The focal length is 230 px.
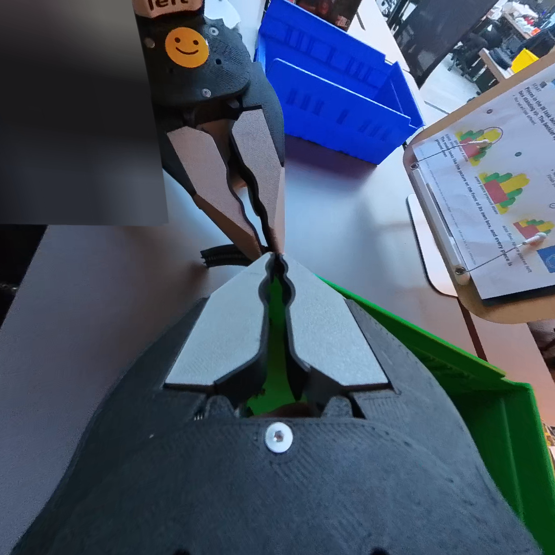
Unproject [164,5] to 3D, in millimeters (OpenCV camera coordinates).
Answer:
(-64, -155, 133)

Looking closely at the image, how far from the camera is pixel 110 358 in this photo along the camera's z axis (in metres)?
0.209

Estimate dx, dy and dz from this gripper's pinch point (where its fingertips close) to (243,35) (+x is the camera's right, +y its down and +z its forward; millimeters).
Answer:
(-74, -519, 361)

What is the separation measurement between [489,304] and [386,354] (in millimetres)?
334

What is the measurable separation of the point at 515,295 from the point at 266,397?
12.89 inches

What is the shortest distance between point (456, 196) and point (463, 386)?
0.871ft

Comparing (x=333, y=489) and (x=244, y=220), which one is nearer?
(x=333, y=489)

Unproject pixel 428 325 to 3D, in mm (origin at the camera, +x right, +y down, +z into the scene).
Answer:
(234, 74, 361)

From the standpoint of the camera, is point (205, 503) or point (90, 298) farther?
point (90, 298)

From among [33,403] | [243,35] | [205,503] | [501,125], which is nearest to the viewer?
[205,503]

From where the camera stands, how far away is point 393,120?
39.8 cm

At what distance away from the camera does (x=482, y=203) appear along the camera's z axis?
1.082ft

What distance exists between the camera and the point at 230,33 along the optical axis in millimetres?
150

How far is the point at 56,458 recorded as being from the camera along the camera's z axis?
0.174m

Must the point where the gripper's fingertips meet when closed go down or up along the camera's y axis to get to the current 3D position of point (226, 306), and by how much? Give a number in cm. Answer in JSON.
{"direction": "down", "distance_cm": 2.5}

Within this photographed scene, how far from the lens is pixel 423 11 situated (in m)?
1.283

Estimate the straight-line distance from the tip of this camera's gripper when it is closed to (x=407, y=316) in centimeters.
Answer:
29.1

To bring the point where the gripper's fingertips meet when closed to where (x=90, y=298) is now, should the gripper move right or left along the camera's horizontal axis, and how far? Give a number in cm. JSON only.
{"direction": "left", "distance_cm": 17.8}

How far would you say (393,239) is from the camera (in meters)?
0.415

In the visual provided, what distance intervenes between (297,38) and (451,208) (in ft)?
1.425

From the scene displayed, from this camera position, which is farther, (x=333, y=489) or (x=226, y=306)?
(x=226, y=306)

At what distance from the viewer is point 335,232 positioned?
14.65 inches

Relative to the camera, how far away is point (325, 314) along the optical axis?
0.089 meters

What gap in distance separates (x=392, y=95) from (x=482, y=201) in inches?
12.51

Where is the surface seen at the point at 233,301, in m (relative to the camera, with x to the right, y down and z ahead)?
(-0.018, 0.010, 0.094)

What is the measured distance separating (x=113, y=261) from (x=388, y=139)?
19.14 inches

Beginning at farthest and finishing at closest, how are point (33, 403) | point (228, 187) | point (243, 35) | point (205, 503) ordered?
point (243, 35) > point (33, 403) > point (228, 187) > point (205, 503)
